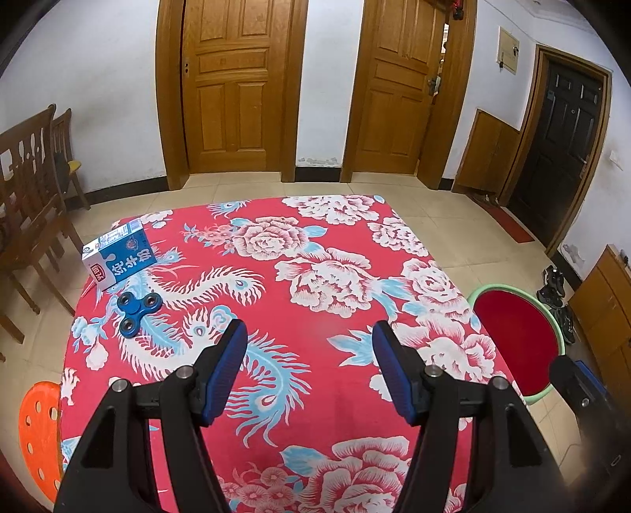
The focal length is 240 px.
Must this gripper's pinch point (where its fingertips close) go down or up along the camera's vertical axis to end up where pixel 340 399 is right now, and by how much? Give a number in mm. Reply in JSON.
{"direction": "down", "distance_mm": 96}

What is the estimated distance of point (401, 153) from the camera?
201.8 cm

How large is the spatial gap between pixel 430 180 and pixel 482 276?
3.850 feet

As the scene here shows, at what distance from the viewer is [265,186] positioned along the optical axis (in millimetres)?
1687

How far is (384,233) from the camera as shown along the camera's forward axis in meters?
0.408

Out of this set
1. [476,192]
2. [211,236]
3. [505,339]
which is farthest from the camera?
[476,192]

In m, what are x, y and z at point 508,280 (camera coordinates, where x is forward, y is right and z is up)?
(1.168, 1.245, -0.121)

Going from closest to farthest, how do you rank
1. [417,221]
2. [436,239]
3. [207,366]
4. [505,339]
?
[207,366] < [505,339] < [436,239] < [417,221]

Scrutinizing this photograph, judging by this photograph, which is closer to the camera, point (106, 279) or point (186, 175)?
point (106, 279)

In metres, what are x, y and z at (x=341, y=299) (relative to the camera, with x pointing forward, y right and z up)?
(0.294, 0.035, -0.047)

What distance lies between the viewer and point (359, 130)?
158.0 cm

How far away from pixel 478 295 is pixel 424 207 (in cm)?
152.3

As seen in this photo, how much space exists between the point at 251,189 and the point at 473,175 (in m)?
2.074

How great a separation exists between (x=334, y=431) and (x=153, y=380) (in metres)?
0.188

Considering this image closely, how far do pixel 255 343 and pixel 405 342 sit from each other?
6.54 inches

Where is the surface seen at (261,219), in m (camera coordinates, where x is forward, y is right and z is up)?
(0.408, -0.088, 0.072)

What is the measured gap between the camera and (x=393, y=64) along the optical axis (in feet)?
4.549

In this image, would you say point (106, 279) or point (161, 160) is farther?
point (161, 160)

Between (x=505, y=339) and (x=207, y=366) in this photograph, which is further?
(x=505, y=339)

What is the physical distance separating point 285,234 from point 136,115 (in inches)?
67.79

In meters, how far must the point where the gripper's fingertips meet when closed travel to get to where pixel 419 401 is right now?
0.076

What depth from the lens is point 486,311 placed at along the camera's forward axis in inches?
15.94

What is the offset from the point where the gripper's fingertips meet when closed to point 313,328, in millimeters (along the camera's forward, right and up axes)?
(130, 1, -39)

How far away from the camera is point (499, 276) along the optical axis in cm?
119.0

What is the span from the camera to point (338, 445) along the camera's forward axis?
168 mm

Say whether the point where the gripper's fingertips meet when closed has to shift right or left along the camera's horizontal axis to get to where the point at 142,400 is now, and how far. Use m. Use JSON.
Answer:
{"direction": "left", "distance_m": 0.060}

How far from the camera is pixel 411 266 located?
0.350 meters
